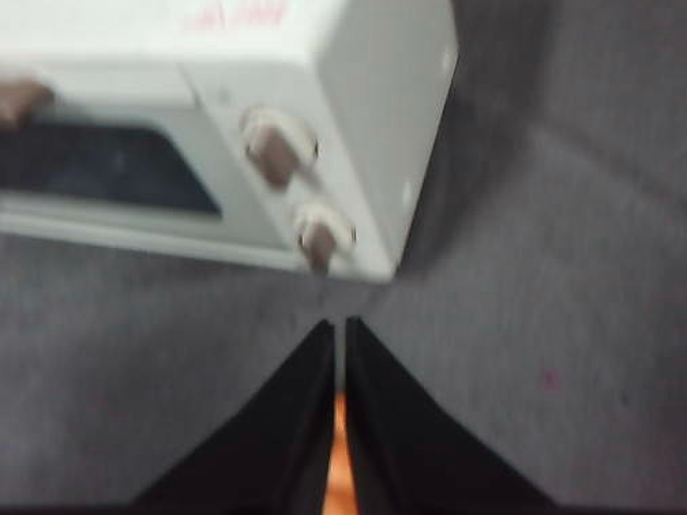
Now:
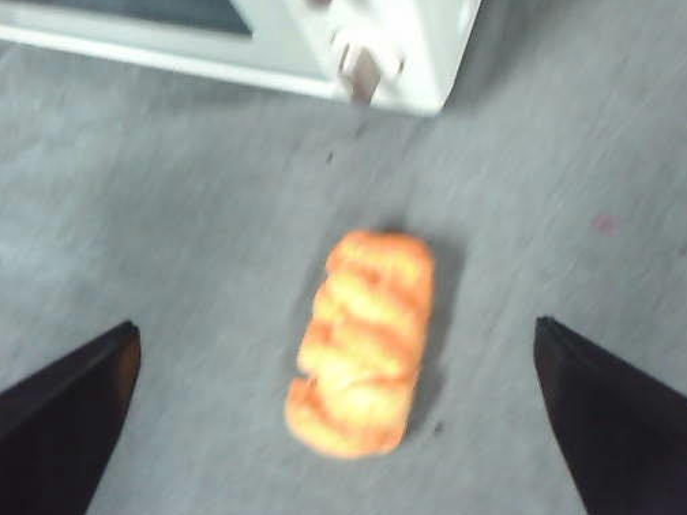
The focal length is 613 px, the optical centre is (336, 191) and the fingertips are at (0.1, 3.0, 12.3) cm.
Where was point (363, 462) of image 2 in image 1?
out of view
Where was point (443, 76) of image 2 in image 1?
[392, 246]
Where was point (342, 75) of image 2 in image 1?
[302, 246]
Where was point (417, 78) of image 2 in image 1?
[367, 246]
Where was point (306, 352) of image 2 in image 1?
out of view
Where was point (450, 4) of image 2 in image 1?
[393, 186]
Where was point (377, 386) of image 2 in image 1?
out of view
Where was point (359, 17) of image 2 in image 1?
[313, 197]
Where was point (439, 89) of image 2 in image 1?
[389, 255]
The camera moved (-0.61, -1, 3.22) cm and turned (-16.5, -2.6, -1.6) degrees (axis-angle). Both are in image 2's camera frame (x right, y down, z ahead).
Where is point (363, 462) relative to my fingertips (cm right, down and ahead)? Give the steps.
In image 1: out of view, so can't triangulate
Depth by eye: about 30.3 cm
Right of the camera = (x - centre x) * depth / focal length = (363 - 336) * 30.3 / 613 = 1.3 cm
Down from the camera = (y - centre y) * depth / focal length = (462 - 191) * 30.3 / 613 = 13.4 cm
From the fingertips = (right, down, depth) - fingertips = (1.3, 13.4, 30.3) - (0.1, 3.0, 12.3) = (1.2, 10.4, 18.0) cm
Between the fingers? no
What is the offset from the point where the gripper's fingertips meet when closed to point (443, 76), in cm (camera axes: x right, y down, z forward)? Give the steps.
In image 1: (392, 246)
Lens distortion: small
Without the rotation = (392, 246) rotated by (16.5, 2.6, 1.6) degrees = (422, 70)
Disparity in x = 422 - 443 = -21 px
Pixels from centre = 422 - 336 = 86 px
Depth = (focal length * move right - pixels from centre * move ahead) / disparity = (613 * (-0.61) - 86 * 3.22) / (-21) = (-373.93 - 276.92) / (-21) = -650.85 / (-21) = 31.0 cm
Right of the camera = (x - centre x) * depth / focal length = (443 - 336) * 31.0 / 613 = 5.4 cm
Down from the camera = (y - centre y) * depth / focal length = (76 - 191) * 31.0 / 613 = -5.8 cm
From the fingertips = (right, down, depth) - fingertips = (5.4, -5.8, 31.0) - (0.1, 3.0, 12.3) = (5.3, -8.8, 18.7) cm
Between the fingers? no
